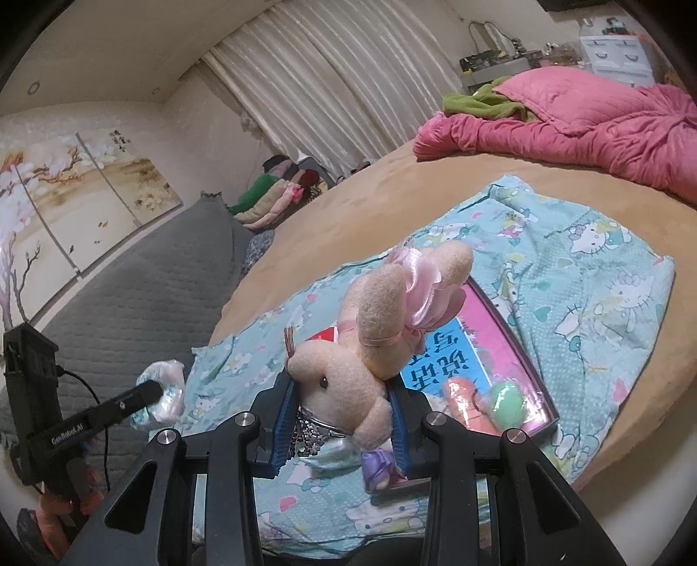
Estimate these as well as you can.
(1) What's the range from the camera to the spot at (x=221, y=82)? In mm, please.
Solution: 2044 millimetres
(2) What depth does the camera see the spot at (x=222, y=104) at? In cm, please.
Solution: 219.9 centimetres
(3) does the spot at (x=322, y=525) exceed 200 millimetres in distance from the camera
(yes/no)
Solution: Yes
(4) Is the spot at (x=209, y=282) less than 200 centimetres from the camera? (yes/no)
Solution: Yes
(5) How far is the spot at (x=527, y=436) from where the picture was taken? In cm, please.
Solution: 6.1 centimetres
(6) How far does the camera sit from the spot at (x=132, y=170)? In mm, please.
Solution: 1346 millimetres
